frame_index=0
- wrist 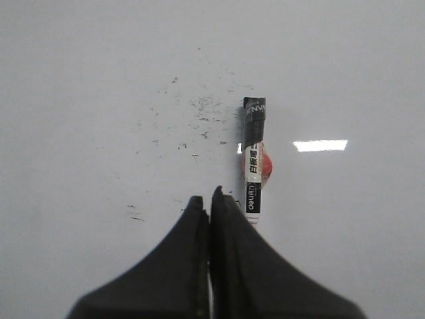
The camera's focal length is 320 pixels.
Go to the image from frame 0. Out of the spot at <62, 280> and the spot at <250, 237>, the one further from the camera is the spot at <62, 280>.
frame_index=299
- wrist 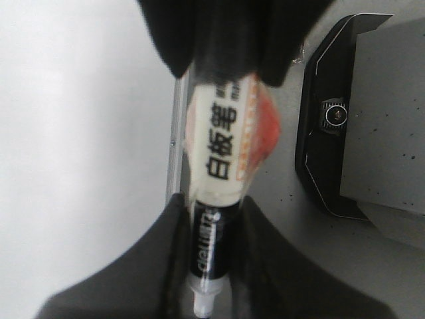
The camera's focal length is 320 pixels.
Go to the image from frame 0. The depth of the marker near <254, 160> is 30.2cm.
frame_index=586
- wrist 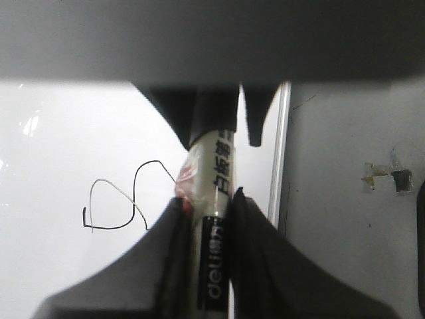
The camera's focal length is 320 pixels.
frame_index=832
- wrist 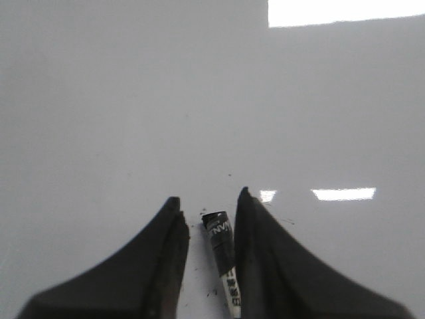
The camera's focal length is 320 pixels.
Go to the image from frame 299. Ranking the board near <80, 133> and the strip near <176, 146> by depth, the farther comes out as the strip.
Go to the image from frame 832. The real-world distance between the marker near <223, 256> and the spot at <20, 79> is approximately 26.6cm.
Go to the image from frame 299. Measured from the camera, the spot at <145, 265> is 7.2cm away.
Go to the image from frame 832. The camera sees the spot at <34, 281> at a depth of 29.4cm.
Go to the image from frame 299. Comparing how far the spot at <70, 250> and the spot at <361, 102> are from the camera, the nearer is the spot at <70, 250>.
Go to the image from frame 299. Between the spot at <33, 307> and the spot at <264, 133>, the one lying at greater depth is the spot at <33, 307>.
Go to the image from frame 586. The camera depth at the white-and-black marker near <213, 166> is 12.0cm.
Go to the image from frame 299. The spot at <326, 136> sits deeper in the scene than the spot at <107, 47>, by 60.0cm.
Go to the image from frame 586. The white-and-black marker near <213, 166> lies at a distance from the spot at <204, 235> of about 2.6cm.
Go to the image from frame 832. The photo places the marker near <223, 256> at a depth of 26.5cm.
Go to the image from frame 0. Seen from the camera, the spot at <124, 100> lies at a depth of 33.3cm.
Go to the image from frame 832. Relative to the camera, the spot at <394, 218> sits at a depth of 28.3cm.
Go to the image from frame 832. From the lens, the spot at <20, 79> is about 33.2cm away.
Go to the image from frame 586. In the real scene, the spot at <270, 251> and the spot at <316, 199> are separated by 111.6cm, point to point.
